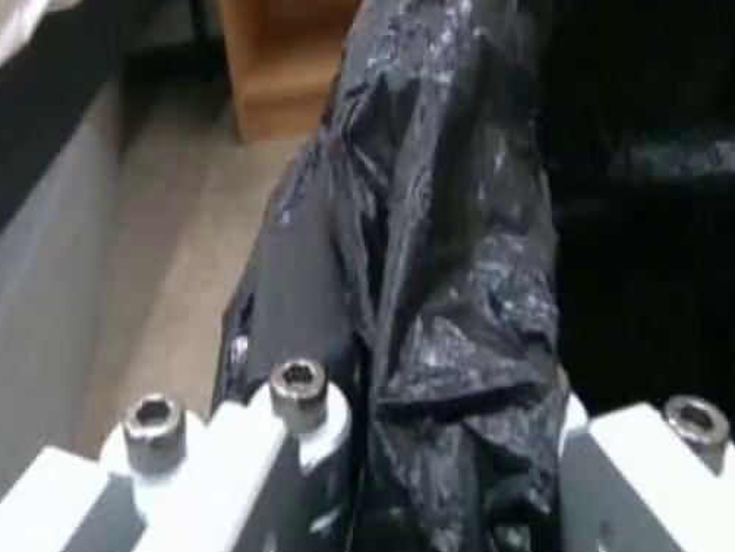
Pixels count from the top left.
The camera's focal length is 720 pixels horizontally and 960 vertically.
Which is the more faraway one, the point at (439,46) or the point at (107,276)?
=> the point at (107,276)
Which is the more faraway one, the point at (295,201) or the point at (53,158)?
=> the point at (53,158)
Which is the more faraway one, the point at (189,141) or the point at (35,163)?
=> the point at (189,141)
